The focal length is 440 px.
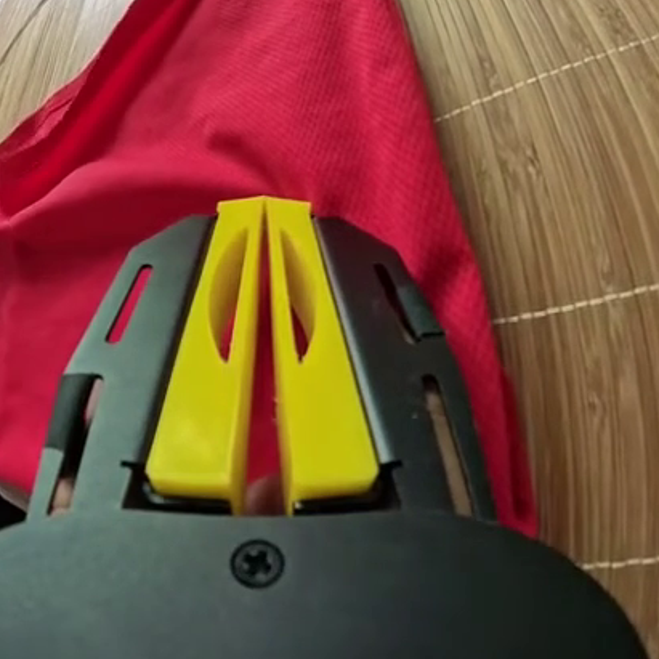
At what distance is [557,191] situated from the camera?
130 mm

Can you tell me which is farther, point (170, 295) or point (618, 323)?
point (618, 323)

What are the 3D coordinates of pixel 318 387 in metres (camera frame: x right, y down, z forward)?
(-0.002, 0.010, 0.077)

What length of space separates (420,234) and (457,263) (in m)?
0.016

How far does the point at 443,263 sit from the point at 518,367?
0.133 ft

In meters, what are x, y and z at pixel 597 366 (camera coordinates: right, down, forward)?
(0.078, 0.014, 0.121)

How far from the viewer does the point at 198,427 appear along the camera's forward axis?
0.231 feet

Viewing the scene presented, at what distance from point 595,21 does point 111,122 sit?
11.96 inches

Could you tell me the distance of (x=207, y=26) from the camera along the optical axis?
0.727ft

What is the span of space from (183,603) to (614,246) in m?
0.136

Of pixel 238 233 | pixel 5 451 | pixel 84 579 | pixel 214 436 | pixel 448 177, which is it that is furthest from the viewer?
pixel 5 451

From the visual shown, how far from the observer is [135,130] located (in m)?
0.257

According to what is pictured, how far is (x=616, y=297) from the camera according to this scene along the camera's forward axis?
11.9 cm

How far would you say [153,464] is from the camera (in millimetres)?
65

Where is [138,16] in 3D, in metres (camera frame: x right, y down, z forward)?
(-0.134, -0.217, 0.243)

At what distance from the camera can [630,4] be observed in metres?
0.111

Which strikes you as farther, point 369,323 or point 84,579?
point 369,323

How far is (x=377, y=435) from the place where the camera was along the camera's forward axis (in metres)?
0.072

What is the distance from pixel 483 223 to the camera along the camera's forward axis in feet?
0.471

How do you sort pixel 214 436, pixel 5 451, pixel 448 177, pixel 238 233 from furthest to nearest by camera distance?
pixel 5 451 > pixel 448 177 > pixel 238 233 > pixel 214 436

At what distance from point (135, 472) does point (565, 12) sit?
19.0 centimetres

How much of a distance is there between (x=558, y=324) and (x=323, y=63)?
143mm

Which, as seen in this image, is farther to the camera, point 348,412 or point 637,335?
point 637,335
